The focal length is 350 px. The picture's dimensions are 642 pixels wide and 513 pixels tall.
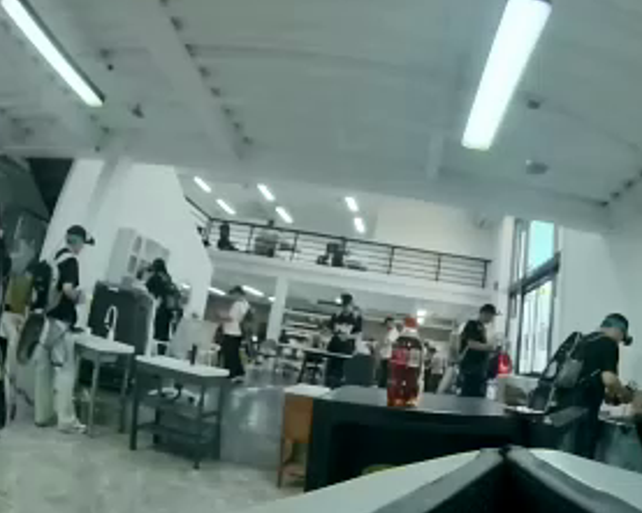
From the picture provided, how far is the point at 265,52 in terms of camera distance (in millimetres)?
2306

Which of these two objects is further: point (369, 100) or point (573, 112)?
point (369, 100)

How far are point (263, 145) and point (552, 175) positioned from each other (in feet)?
8.87

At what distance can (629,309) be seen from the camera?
2.05 meters

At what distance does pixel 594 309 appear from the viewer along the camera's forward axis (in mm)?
2553

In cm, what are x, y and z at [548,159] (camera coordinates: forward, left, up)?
(235.4, -174.3, 84.0)

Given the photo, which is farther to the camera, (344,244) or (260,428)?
(344,244)

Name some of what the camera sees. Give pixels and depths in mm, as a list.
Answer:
- red bottle [402, 374]: 596 mm

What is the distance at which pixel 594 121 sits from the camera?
1.79 meters

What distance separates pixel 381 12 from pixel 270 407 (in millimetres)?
3150

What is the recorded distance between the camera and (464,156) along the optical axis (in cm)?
273.2

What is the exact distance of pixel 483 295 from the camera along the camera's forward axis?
4412mm

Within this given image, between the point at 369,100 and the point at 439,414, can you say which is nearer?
the point at 439,414

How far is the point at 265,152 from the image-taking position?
355.4cm

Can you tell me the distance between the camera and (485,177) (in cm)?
292.6

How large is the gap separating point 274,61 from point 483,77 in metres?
1.44

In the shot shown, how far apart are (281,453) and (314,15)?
2985 mm

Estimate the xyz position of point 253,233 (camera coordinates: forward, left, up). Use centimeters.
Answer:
(551.4, 98.4, 33.6)
